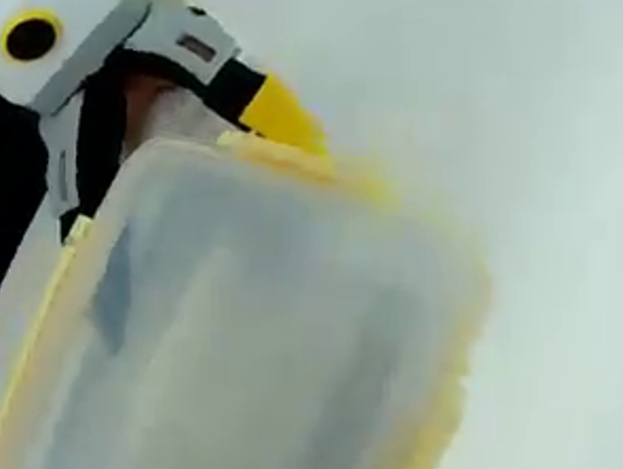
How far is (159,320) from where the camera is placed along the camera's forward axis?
219 mm

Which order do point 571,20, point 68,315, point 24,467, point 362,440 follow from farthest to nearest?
point 571,20
point 24,467
point 362,440
point 68,315

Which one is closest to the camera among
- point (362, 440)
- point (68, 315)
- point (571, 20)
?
point (68, 315)

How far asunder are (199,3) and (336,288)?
0.864 feet

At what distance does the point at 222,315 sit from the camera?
213 mm

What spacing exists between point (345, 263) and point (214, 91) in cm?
9.7

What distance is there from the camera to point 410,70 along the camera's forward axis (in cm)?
24.7

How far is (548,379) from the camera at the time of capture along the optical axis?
0.17 metres

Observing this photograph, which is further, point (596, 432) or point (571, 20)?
point (571, 20)

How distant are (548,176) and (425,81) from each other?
0.09 m

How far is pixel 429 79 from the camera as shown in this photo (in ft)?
0.80

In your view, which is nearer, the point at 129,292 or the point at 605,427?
the point at 605,427

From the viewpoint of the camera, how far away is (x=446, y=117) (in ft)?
0.76

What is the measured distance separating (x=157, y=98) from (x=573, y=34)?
0.28m

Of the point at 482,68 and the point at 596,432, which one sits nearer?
the point at 596,432

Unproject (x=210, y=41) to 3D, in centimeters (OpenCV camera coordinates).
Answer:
(-4.1, -8.5, 17.8)

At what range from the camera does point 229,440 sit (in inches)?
7.36

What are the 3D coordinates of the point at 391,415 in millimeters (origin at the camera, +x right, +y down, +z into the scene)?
(36, 75, 177)

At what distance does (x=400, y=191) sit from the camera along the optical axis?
219 mm

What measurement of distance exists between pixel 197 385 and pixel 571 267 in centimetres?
18.9

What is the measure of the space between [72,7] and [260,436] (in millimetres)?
211

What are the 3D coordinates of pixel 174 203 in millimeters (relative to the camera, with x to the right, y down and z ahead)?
(-77, -19, 245)

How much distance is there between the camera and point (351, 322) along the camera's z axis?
7.79 inches
